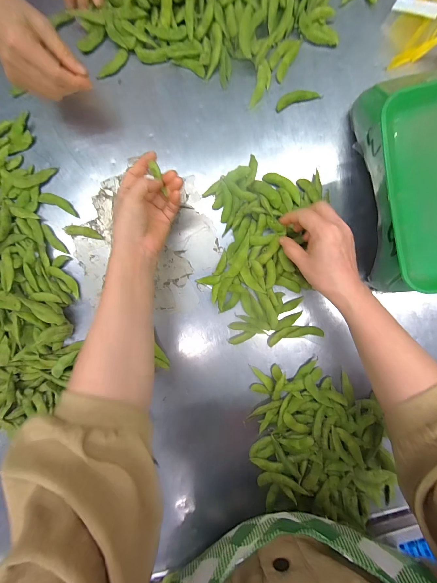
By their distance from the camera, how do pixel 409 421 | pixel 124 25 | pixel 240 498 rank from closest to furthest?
pixel 409 421 < pixel 124 25 < pixel 240 498

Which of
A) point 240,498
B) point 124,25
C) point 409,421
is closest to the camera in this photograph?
point 409,421

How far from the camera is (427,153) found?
273 mm

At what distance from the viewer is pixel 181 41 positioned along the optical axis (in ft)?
1.20

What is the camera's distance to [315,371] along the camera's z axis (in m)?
0.38

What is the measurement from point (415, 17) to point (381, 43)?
43mm

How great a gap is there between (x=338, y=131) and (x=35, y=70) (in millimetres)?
403

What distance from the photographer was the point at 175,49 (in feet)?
1.19

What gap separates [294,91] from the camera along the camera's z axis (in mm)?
365

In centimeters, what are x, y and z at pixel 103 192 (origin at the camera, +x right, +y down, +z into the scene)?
(-17.6, -15.2, 38.1)

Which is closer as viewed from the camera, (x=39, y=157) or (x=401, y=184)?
(x=401, y=184)

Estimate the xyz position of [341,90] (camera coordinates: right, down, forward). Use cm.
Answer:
(18.5, -30.1, 37.0)

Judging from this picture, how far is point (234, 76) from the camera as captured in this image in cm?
37.3

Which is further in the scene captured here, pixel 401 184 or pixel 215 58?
pixel 215 58

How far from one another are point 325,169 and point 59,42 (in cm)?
37.7

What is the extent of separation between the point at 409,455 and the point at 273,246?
0.28 m

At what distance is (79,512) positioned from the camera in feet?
0.56

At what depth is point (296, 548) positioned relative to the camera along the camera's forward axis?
0.676ft

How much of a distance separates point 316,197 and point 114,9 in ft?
1.33

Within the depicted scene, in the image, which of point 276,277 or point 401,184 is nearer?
point 401,184

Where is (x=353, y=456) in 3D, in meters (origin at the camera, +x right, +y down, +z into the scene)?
(0.193, 0.235, 0.347)

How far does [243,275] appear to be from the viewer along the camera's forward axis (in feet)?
1.21

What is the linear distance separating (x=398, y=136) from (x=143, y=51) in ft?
1.21
